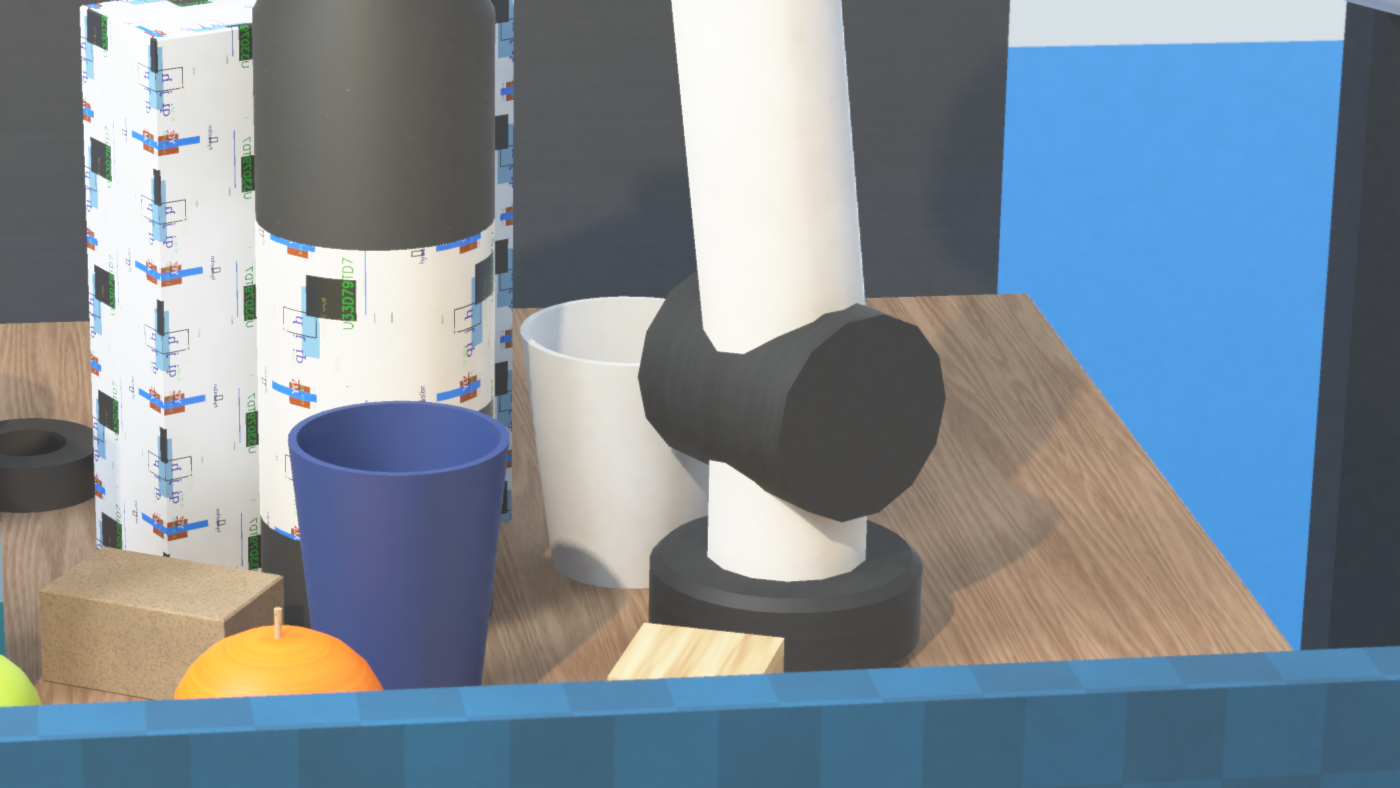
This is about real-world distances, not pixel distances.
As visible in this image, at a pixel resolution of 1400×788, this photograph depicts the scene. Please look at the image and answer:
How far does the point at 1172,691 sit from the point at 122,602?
60.1cm

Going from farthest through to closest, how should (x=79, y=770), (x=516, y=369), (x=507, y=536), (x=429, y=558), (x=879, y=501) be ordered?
(x=516, y=369) → (x=507, y=536) → (x=879, y=501) → (x=429, y=558) → (x=79, y=770)

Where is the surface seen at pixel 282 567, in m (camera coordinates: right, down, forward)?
(-0.155, 0.064, 1.542)

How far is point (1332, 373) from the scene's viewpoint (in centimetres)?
303.2

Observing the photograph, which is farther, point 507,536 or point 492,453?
point 507,536

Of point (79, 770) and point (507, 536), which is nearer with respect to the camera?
point (79, 770)

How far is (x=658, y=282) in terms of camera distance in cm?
205.0

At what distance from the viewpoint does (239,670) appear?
1.355m

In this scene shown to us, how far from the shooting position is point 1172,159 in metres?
5.672

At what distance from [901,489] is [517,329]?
0.422 meters

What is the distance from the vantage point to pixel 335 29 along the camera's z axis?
1462 mm

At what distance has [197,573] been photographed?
1509 millimetres

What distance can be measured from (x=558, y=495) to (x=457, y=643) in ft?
0.562

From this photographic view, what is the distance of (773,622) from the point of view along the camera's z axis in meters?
1.499

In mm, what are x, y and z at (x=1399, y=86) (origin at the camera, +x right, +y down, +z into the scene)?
(494, -217, 2929)

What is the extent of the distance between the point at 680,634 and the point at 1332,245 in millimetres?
1673

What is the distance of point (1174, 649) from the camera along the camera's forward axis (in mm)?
1553
